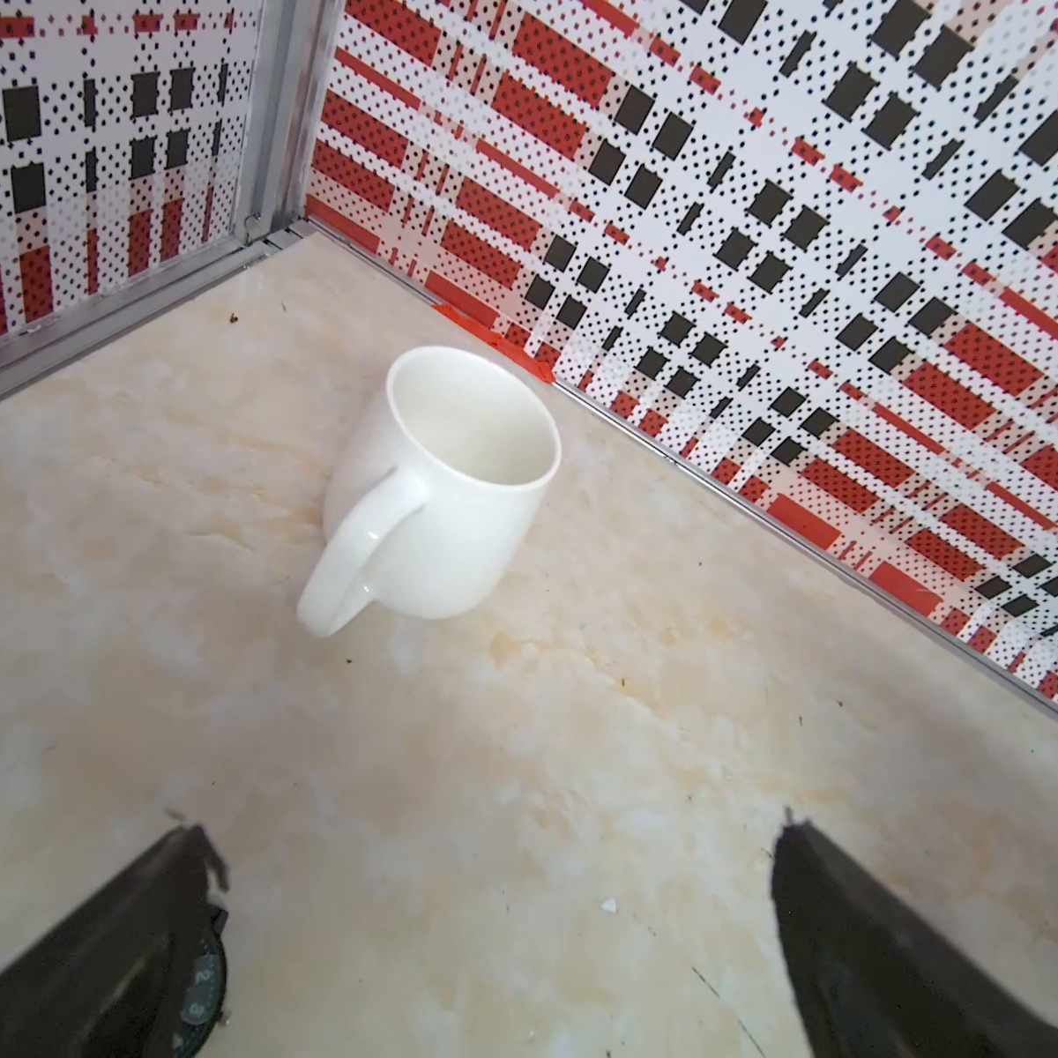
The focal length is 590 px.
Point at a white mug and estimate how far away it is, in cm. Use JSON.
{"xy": [452, 431], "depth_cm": 29.1}
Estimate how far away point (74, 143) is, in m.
0.311
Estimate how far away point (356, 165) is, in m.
0.465
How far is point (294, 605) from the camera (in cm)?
25.9
